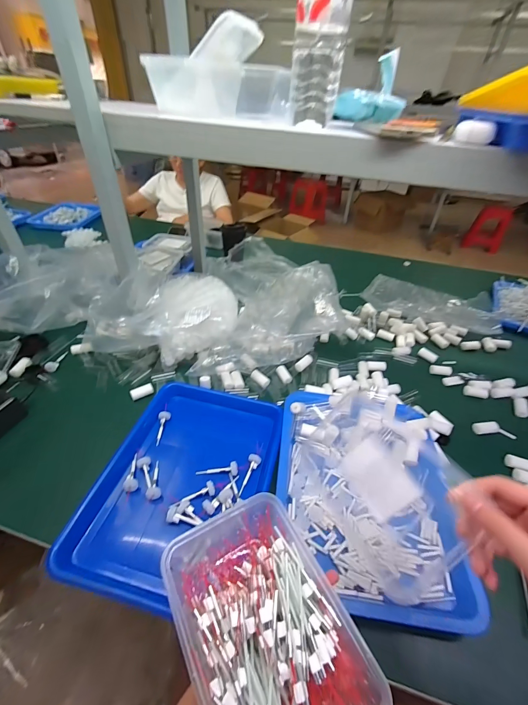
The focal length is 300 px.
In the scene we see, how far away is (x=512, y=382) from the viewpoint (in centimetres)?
67.4

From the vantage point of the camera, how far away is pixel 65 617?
724 millimetres

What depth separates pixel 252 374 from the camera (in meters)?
0.650

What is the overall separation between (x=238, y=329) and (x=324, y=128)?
0.415 metres

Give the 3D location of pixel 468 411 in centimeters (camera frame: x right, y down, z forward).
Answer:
(42.4, 12.3, 61.7)

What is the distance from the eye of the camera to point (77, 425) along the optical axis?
2.089 ft

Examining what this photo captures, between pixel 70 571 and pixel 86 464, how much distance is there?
1.047ft

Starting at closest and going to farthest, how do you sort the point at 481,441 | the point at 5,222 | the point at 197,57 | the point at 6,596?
1. the point at 197,57
2. the point at 481,441
3. the point at 5,222
4. the point at 6,596

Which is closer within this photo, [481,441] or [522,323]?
[481,441]

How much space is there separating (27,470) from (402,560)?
0.663 meters

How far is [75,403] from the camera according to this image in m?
0.623

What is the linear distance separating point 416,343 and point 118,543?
0.770 m

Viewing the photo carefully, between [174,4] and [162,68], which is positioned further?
[174,4]

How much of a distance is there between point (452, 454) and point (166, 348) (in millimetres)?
596

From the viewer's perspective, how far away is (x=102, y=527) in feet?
1.394

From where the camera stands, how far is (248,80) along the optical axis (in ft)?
1.816

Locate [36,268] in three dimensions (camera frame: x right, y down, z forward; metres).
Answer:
(-0.561, -0.206, 0.735)

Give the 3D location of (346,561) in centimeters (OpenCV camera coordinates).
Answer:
(11.0, 28.0, 39.9)

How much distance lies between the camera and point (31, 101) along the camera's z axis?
67.6 cm

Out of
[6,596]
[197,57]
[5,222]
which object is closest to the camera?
[197,57]

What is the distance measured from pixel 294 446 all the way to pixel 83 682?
31.15 inches

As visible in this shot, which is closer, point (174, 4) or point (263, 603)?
point (263, 603)

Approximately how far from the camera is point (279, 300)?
2.517ft
